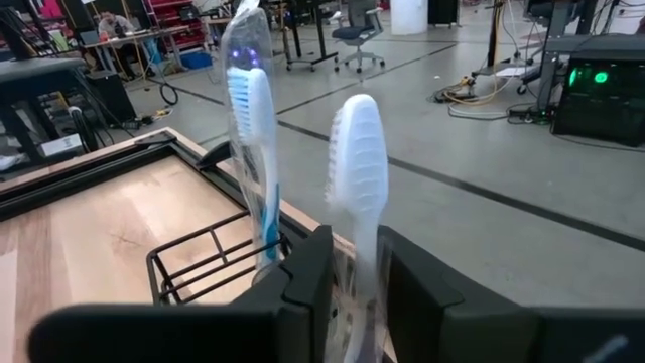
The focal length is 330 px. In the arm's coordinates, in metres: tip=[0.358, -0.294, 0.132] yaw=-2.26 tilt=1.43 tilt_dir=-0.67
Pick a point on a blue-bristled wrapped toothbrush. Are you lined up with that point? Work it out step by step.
Blue-bristled wrapped toothbrush: pixel (253, 141)
Where the gripper would land if lowered vertically: (354, 237)
Error right in the image ~ -0.039 m
Error up in the image ~ 0.047 m
Image right, in the arm's axes = (cos(yaw), sin(yaw)) = (cos(-2.26), sin(-2.26)) = (-0.636, -0.772)
Image up, in the arm's axes = (-sin(yaw), cos(yaw)) = (0.772, -0.636)
Move = error right * image right + error up * image up = -0.039 * (-0.636, -0.772) + 0.047 * (0.772, -0.636) = (0.061, 0.000) m
Goal = tip + move = (0.358, -0.294) + (0.061, 0.000) = (0.419, -0.294) m
Distance to move = sqrt(0.061**2 + 0.000**2) = 0.061 m
Lined up (within 0.02 m)? 0.061 >= 0.02, so no
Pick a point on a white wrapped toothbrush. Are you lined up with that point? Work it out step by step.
White wrapped toothbrush: pixel (356, 151)
Where the gripper would land if lowered vertically: (354, 237)
Error right in the image ~ 0.003 m
Error up in the image ~ -0.009 m (as if seen from straight overhead; perspective puts the point's pixel above the landing spot)
Image right, in the arm's axes = (cos(yaw), sin(yaw)) = (cos(-2.26), sin(-2.26)) = (-0.636, -0.772)
Image up, in the arm's axes = (-sin(yaw), cos(yaw)) = (0.772, -0.636)
Move = error right * image right + error up * image up = 0.003 * (-0.636, -0.772) + (-0.009) * (0.772, -0.636) = (-0.009, 0.003) m
Goal = tip + move = (0.358, -0.294) + (-0.009, 0.003) = (0.349, -0.291) m
Distance to move = sqrt((-0.009)**2 + 0.003**2) = 0.009 m
Lined up (within 0.02 m)? 0.009 < 0.02, so yes
